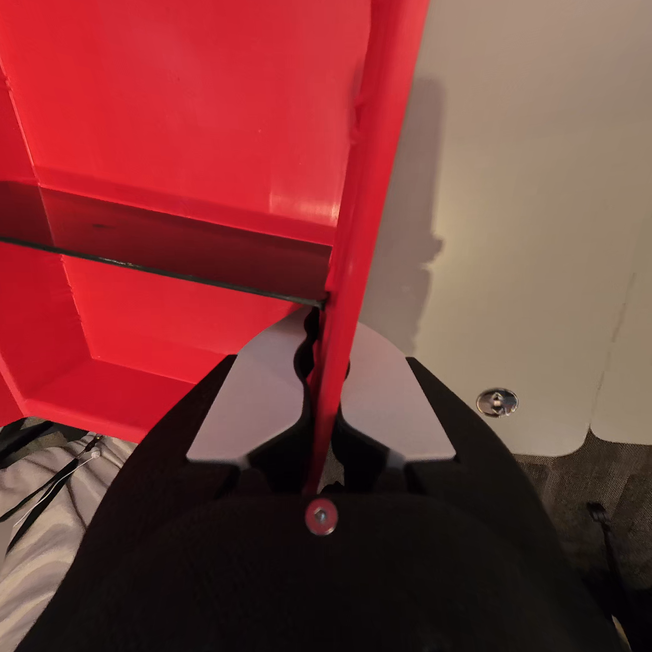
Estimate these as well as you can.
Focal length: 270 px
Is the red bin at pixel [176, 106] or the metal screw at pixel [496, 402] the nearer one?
red bin
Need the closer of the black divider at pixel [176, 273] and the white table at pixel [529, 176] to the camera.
black divider
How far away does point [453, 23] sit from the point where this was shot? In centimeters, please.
16
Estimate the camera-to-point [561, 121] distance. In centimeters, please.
17
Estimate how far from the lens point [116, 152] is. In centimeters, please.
15
